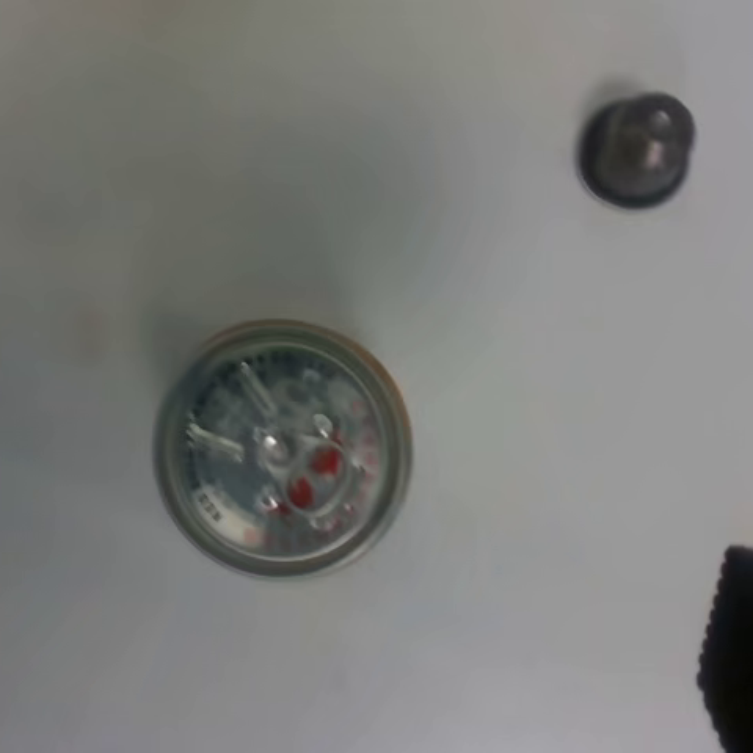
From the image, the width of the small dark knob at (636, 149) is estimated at 3 centimetres.
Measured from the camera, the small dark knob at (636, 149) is 30 centimetres away.
